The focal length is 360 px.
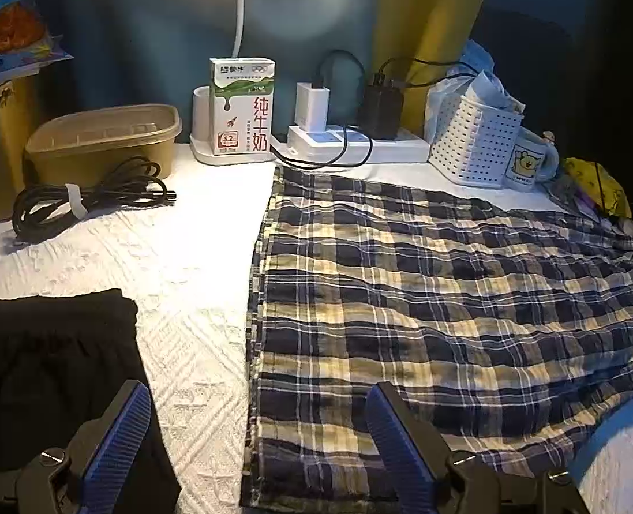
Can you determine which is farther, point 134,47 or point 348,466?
point 134,47

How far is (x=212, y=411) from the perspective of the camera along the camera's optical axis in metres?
0.164

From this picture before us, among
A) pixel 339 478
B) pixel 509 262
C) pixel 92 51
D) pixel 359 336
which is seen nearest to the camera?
pixel 339 478

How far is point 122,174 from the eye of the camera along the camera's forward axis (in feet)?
0.940

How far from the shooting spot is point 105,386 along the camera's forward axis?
13.7 cm

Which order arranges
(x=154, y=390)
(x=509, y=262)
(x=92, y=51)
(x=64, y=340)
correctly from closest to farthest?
(x=64, y=340) → (x=154, y=390) → (x=509, y=262) → (x=92, y=51)

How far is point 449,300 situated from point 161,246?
0.717 feet

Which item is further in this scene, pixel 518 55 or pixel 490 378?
pixel 518 55

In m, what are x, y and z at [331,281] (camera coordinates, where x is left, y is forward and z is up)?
(-0.010, 0.237, -0.016)

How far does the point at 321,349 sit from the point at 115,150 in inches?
10.23

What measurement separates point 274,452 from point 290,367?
5.4cm

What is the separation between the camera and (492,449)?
0.151 m

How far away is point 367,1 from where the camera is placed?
320 mm

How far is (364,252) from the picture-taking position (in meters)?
0.265

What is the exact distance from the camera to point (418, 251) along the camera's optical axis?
0.896 feet

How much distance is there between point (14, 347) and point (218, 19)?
0.371 m

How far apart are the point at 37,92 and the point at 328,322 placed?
392 millimetres

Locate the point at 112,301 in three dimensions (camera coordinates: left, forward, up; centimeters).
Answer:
(12.2, 18.6, -2.5)

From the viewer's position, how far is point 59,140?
0.269 metres

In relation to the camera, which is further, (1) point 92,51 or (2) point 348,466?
(1) point 92,51

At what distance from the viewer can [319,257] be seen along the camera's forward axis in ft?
0.837

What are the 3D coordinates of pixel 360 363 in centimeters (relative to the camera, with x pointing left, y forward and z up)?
(-2.5, 18.6, -5.7)

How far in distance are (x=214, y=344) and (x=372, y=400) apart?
120 mm
